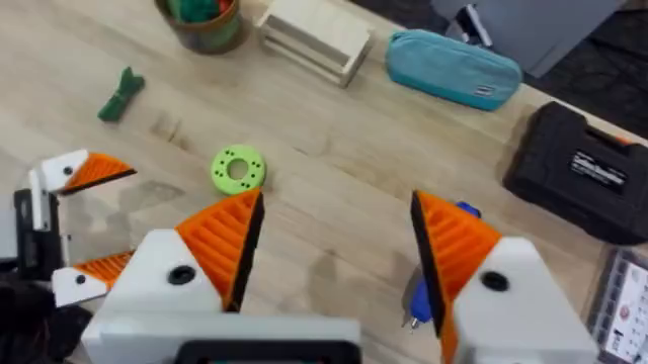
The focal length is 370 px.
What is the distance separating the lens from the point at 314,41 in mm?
657

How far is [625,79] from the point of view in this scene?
157.5cm

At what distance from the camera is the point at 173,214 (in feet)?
2.027

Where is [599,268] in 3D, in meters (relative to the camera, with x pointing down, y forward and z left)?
(0.155, 0.628, -0.461)

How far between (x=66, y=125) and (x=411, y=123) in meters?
0.610

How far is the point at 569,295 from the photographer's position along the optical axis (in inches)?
24.20

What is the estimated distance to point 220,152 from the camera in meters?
0.646

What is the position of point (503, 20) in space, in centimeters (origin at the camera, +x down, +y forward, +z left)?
(-61.0, 143.7, -68.1)

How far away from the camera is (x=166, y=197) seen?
0.624 metres

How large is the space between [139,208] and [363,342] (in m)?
0.427

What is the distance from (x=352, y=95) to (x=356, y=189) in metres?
0.178

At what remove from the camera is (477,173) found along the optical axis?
0.659m

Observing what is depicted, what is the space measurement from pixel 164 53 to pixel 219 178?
0.272 metres

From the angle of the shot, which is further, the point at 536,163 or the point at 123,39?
the point at 123,39

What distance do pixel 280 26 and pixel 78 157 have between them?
39.5cm

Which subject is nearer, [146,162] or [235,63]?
[146,162]

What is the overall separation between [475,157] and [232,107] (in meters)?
0.446

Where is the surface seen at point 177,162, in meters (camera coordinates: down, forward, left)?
(-0.026, 0.639, 0.260)

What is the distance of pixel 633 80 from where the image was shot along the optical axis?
1.576 m

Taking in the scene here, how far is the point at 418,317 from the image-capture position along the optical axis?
1.857ft

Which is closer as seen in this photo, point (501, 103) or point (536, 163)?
point (536, 163)
